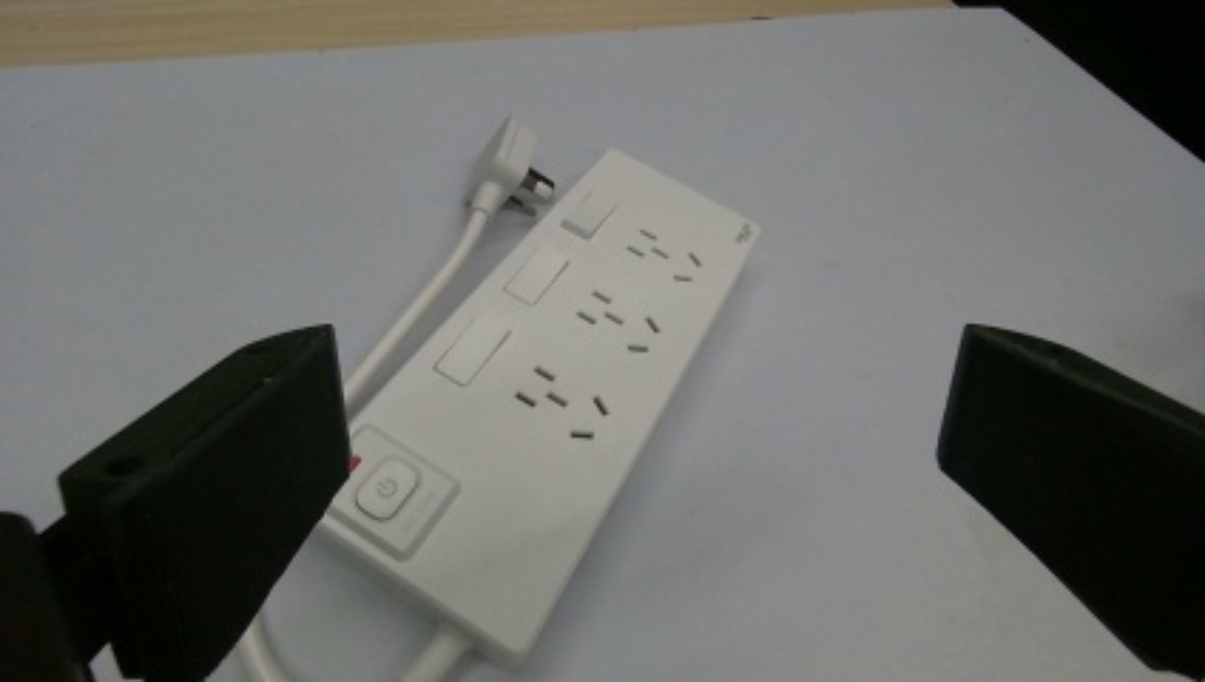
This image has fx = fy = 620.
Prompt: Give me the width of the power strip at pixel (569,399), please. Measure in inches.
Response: 3.3in.

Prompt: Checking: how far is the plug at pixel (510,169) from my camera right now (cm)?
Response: 27.0cm.

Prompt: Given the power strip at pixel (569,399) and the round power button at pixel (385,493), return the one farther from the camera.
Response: The power strip.

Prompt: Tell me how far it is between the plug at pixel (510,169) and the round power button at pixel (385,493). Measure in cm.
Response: 15.0cm.

